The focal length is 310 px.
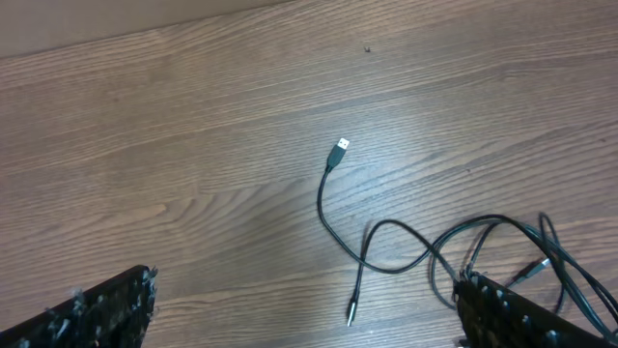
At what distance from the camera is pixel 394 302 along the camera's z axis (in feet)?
1.28

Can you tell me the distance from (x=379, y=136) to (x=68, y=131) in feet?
1.42

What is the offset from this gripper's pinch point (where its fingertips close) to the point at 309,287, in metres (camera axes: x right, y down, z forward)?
(0.000, 0.109, 0.300)

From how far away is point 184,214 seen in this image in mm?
414

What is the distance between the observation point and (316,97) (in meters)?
0.43

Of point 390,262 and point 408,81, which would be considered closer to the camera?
point 390,262

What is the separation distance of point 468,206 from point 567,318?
0.577 ft

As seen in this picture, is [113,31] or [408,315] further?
[113,31]

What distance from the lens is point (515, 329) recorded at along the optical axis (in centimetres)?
7.0

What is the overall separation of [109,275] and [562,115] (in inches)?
24.93

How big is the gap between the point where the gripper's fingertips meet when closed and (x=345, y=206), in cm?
31.5

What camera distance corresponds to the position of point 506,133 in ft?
1.35

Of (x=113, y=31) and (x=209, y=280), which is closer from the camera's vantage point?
(x=209, y=280)

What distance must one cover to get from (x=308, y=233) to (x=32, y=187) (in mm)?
386

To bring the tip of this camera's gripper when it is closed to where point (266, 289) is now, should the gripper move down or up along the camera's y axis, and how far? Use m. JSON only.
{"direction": "down", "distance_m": 0.112}

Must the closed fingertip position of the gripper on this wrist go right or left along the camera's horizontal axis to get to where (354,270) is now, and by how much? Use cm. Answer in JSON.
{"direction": "right", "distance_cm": 5.7}

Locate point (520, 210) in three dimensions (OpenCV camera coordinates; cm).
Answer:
(26.9, 4.6, 39.8)

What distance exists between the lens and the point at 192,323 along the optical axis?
0.40 m

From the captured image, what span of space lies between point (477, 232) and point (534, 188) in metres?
0.09

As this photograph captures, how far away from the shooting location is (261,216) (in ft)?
1.34

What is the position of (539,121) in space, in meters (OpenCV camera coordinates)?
(0.304, -0.070, 0.411)

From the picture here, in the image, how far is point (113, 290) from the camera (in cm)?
7.6

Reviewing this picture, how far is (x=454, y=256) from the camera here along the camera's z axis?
393mm

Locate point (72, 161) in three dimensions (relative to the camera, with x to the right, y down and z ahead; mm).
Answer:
(-329, -17, 430)
